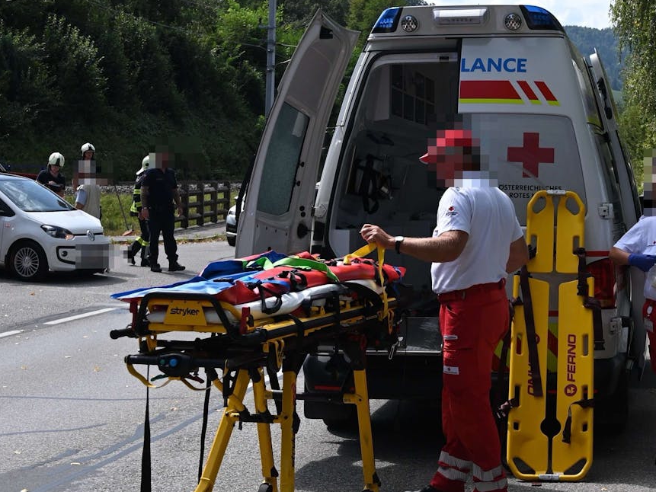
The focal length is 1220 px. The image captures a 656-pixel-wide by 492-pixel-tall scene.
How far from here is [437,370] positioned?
719 centimetres

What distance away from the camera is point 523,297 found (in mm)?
6959

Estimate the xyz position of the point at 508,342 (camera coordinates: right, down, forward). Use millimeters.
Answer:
(1078, 576, 7278)

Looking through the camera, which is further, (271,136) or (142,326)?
(271,136)

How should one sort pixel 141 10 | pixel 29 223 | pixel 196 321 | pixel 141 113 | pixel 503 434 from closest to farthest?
pixel 196 321, pixel 503 434, pixel 29 223, pixel 141 113, pixel 141 10

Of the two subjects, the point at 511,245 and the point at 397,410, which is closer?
the point at 511,245

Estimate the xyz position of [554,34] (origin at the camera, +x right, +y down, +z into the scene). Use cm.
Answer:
(139, -130, 752)

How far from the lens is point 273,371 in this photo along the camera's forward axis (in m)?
4.98

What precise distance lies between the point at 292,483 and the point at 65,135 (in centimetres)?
5274

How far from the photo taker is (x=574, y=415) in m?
6.86

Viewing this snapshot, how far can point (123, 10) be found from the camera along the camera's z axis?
237 ft

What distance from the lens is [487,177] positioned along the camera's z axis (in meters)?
6.19

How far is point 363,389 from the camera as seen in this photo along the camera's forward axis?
6059mm

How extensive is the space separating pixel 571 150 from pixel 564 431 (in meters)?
1.81

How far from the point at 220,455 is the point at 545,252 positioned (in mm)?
2665

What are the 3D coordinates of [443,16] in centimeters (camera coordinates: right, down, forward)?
(73, -144, 767)

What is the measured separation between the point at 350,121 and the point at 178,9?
239ft

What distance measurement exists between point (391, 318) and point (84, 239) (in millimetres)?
12364

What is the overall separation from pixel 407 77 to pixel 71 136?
4934 centimetres

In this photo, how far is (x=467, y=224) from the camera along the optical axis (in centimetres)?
597

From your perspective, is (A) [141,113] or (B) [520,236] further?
(A) [141,113]

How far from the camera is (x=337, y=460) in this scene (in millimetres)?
7371

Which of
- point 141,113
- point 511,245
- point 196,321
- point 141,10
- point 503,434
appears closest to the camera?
point 196,321
